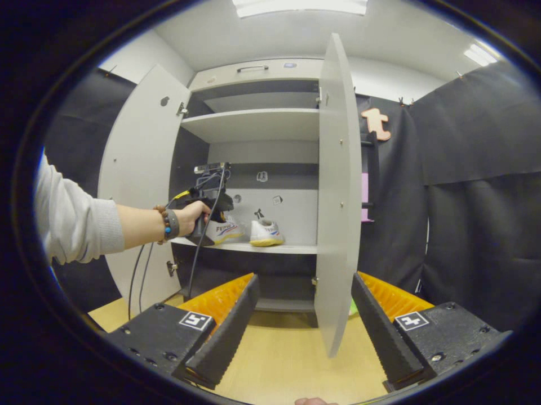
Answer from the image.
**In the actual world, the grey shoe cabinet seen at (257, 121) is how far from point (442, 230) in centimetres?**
111.7 cm

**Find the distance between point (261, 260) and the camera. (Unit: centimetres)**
73.0 cm

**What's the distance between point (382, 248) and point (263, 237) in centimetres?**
78.3 cm

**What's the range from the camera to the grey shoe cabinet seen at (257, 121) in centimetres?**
56.4 cm

